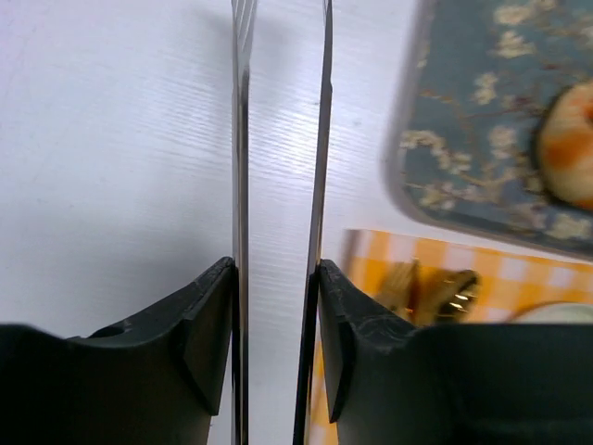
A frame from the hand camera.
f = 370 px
- Give me the depth of the surface at column 155, row 423.
- Approx. 6.7 cm.
- What distance is there between the surface at column 26, row 251 and the surface at column 71, row 38?
- Approx. 13.6 cm.
- Which is more close to camera, the surface at column 71, row 38 or the surface at column 410, row 123?
- The surface at column 71, row 38.
- what is distance between the surface at column 410, row 123 and the surface at column 279, row 322
- Approx. 17.9 cm.
- how far apart the surface at column 249, row 271 and the surface at column 155, row 423
- Approx. 19.6 cm.
- distance from camera to the surface at column 91, row 103?
- Approx. 22.8 cm.
- If I'm looking through this camera, how far away is the surface at column 249, row 271?
- Approx. 26.3 cm.
- Need depth of the surface at column 26, row 251 from the camera.
- Approx. 22.8 cm.
